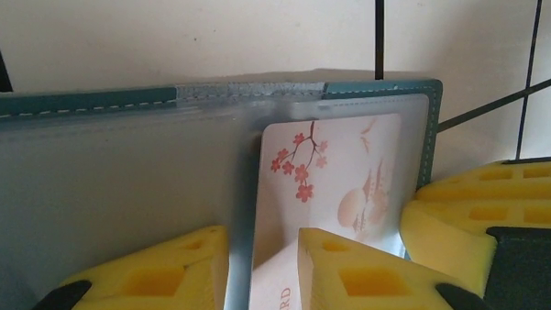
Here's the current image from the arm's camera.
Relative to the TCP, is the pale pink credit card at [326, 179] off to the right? Yes
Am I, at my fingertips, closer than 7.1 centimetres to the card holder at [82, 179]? Yes
